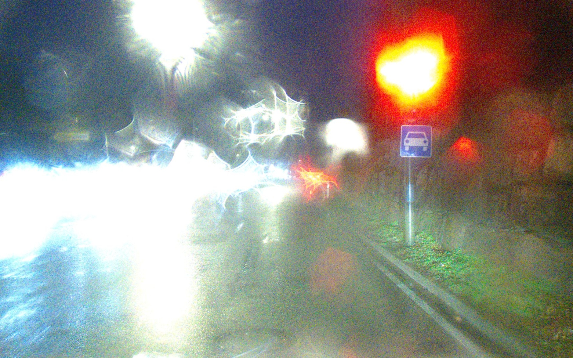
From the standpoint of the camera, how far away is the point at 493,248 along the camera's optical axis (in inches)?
275

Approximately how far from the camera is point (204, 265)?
8357mm

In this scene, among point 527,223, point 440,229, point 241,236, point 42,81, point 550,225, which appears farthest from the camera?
point 42,81

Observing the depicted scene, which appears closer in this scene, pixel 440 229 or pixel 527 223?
pixel 527 223

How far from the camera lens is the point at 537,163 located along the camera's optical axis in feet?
19.9

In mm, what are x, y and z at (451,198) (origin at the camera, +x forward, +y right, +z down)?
(9522, 3190, 363)

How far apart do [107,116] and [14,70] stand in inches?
135

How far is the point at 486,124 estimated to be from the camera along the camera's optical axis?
25.7 ft

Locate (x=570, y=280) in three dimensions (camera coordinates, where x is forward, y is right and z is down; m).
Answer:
(5.04, 2.92, 1.00)

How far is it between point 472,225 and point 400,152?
2.16 m

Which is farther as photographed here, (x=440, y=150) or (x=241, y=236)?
(x=241, y=236)

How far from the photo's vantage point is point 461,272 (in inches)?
267

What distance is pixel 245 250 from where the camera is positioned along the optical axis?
399 inches

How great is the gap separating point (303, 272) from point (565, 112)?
4.26 metres

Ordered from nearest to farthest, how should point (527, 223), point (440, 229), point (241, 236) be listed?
1. point (527, 223)
2. point (440, 229)
3. point (241, 236)

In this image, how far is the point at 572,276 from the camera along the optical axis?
5106 mm

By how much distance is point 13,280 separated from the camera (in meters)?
7.00

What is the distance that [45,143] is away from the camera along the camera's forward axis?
1848cm

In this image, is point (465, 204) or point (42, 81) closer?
point (465, 204)

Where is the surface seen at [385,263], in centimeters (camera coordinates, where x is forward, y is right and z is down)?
(895, 180, 147)

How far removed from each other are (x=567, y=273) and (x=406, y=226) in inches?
261

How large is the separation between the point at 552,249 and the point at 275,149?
65.4m

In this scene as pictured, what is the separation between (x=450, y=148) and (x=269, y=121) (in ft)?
201
